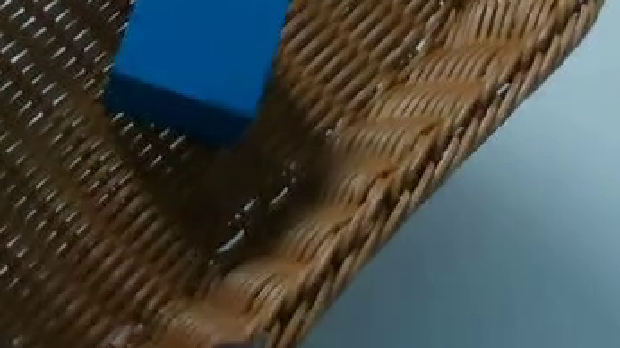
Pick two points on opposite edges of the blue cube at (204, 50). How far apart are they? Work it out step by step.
Physical span ≈ 4.7 cm
Edge pixels: (129, 24), (270, 73)
Span in the image = √((270 - 129)² + (73 - 24)²) = 149 px
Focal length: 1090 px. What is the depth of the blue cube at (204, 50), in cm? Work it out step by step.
Depth = focal length × physical span / span in the image = 1090 × 4.7 / 149 = 34.4 cm
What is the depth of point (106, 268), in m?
0.43
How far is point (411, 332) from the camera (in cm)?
48.1
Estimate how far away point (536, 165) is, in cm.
51.2
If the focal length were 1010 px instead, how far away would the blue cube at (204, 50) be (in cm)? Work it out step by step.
Depth = focal length × physical span / span in the image = 1010 × 4.7 / 149 = 31.9 cm
